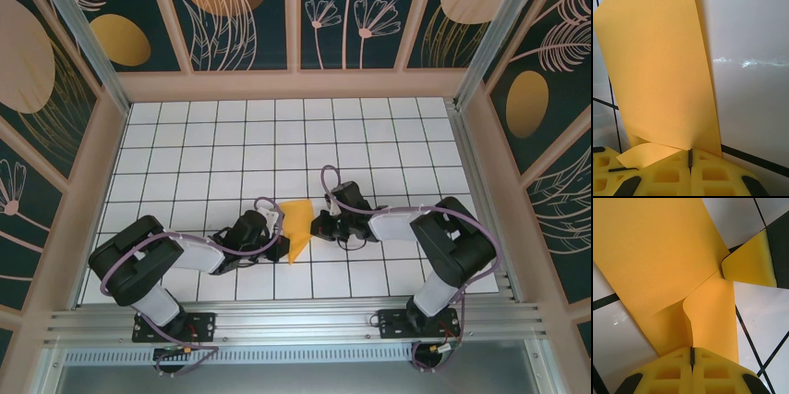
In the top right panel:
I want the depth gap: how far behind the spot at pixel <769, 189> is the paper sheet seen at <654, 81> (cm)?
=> 3.2
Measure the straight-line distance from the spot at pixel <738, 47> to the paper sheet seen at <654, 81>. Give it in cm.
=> 5.6
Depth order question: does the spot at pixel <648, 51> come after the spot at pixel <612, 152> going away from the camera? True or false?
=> false
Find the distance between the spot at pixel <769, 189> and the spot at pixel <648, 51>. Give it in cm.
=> 9.5
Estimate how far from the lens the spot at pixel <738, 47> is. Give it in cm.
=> 6.5
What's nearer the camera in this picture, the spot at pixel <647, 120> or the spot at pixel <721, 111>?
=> spot at pixel <721, 111>
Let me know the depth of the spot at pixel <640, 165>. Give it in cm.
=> 12.6
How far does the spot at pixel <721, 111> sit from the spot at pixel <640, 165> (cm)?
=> 8.7
